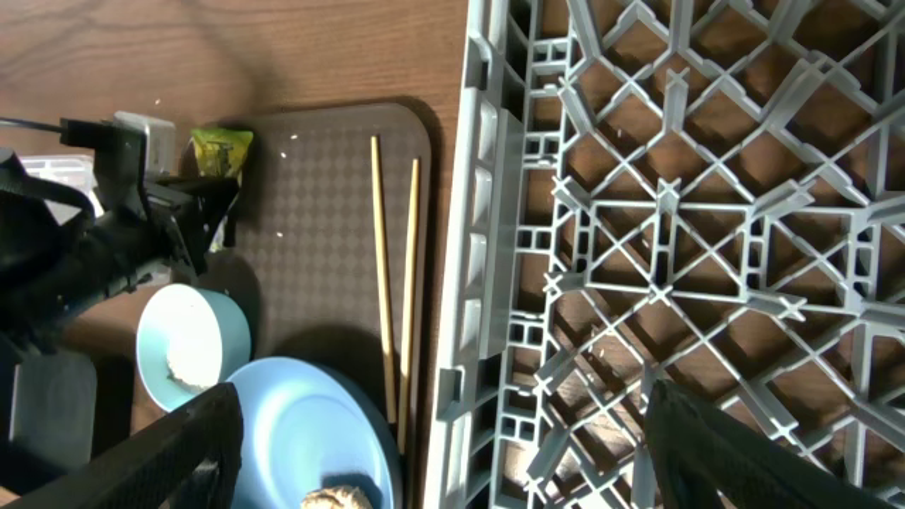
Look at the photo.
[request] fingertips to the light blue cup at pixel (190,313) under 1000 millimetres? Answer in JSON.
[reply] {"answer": true}
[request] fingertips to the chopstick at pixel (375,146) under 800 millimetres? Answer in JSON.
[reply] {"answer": true}
